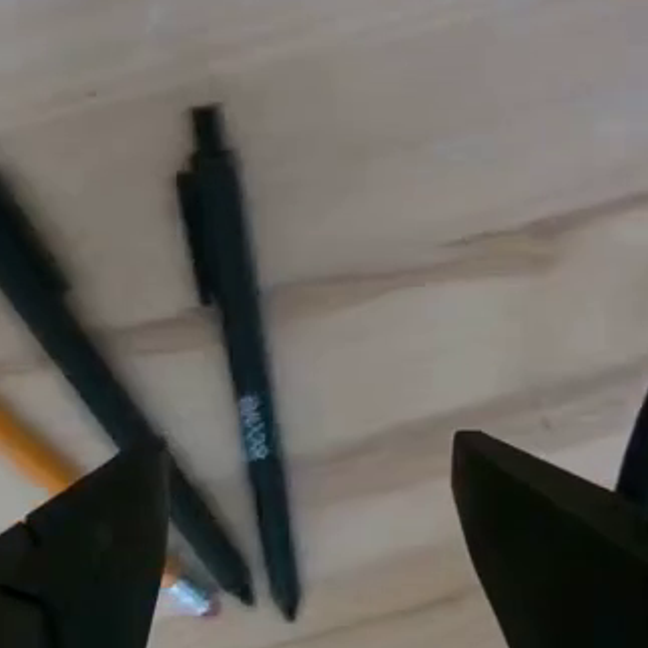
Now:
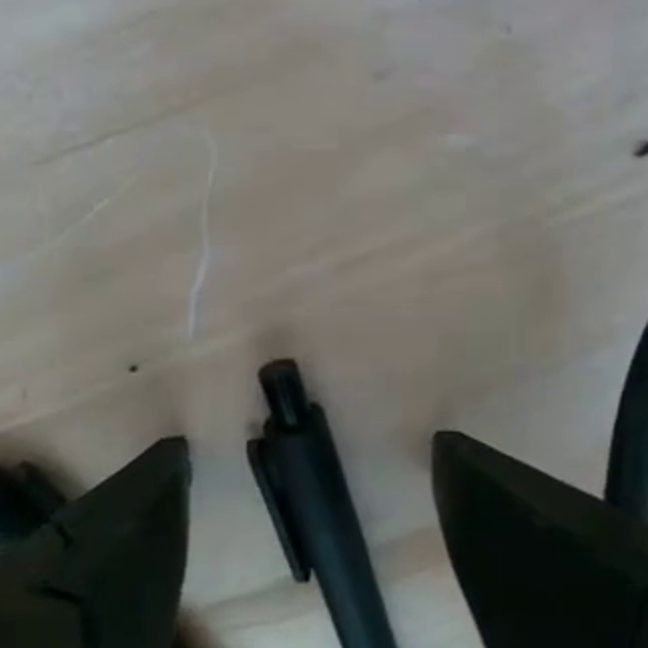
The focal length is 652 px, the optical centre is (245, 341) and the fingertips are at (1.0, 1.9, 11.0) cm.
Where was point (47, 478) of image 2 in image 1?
[5, 182]
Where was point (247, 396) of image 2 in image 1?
[180, 131]
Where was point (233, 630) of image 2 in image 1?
[139, 355]
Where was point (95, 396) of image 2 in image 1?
[54, 116]
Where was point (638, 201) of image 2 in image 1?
[478, 24]
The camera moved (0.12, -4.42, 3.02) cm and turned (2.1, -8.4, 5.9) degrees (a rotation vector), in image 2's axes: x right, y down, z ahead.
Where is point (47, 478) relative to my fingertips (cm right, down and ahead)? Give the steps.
In image 1: (5, 182)
Lens distortion: small
Corrected for the turn = (5, 182) rotated by (-2.1, 8.4, -5.9) degrees = (97, 233)
Disparity in y = 233 - 478 = -245 px
Pixels from centre = 233 - 341 = -108 px
Depth = (focal length × move down - pixels from centre × move ahead) / disparity = (652 × (-4.42) - (-108) × 3.02) / (-245) = (-2881.84 - (-326.16)) / (-245) = -2555.68 / (-245) = 10.4 cm
Right of the camera = (x - centre x) × depth / focal length = (47 - 245) × 10.4 / 652 = -3.2 cm
Down from the camera = (y - centre y) × depth / focal length = (478 - 341) × 10.4 / 652 = 2.2 cm
Offset = (right, down, depth) - fingertips = (-3.2, 2.2, 10.4) - (1.0, 1.9, 11.0) = (-4.2, 0.3, -0.6) cm
Would closing now pinch that exact spot? maybe
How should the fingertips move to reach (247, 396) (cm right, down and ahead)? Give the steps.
In image 1: (180, 131)
Lens distortion: small
Corrected for the turn = (180, 131) rotated by (-2.1, 8.4, -5.9) degrees = (256, 161)
Disparity in y = 161 - 396 = -235 px
Pixels from centre = 161 - 341 = -180 px
Depth = (focal length × move down - pixels from centre × move ahead) / disparity = (652 × (-4.42) - (-180) × 3.02) / (-235) = (-2881.84 - (-543.6)) / (-235) = -2338.24 / (-235) = 9.9 cm
Right of the camera = (x - centre x) × depth / focal length = (247 - 245) × 9.9 / 652 = 0.0 cm
Down from the camera = (y - centre y) × depth / focal length = (396 - 341) × 9.9 / 652 = 0.8 cm
Offset = (right, down, depth) - fingertips = (0.0, 0.8, 9.9) - (1.0, 1.9, 11.0) = (-1.0, -1.1, -1.1) cm
Would closing now pinch that exact spot? maybe
